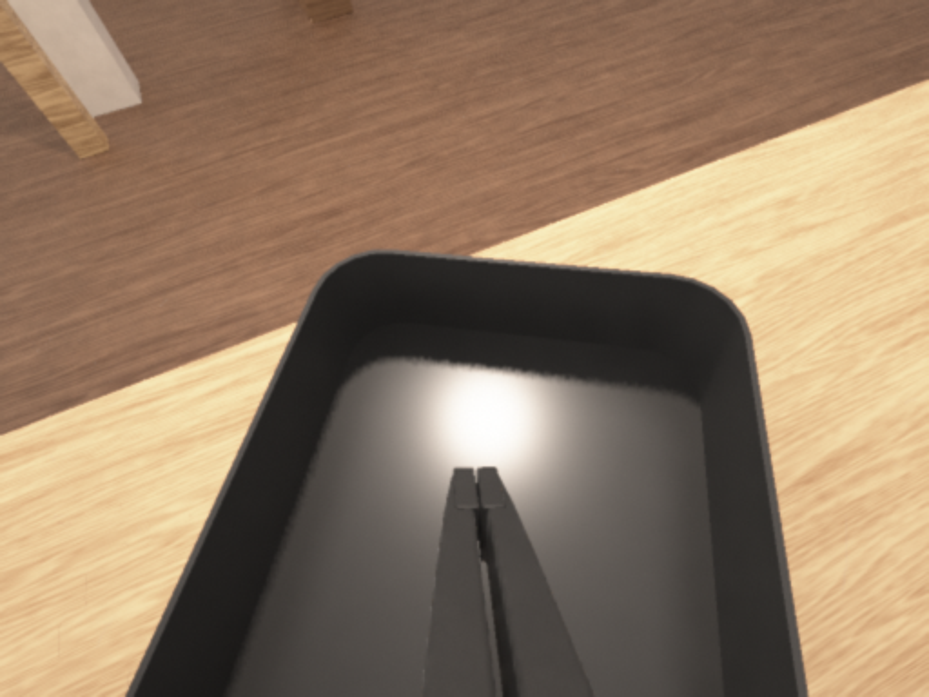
Need to align with the point at 260,645: what's my horizontal and vertical correction?
(1) right: 0.098m; up: 0.118m (2) right: 0.098m; down: 0.118m (3) left: 0.098m; up: 0.118m (4) left: 0.098m; down: 0.118m
Answer: 4
How big is the sideways gap from the hand to the bin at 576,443, and which way?
(1) left: 0.066m (2) right: 0.066m
Answer: 2
whats the distance gripper tips -> the point at 454,380
(1) 1.431m (2) 0.165m (3) 0.339m (4) 0.697m
Answer: 2
left/right distance from the fingertips to the point at 893,369
(1) left: 0.261m (2) right: 0.261m
Answer: 2
How much reach is still needed along the approach axis to get level with the bin?
(1) 0.124m (2) 0.067m
Answer: 1
Ignoring left-right and up-down, how far ahead of the fingers along the gripper's pointing direction is the point at 260,645?
(1) 0.110m (2) 0.040m (3) 0.066m
Answer: 3
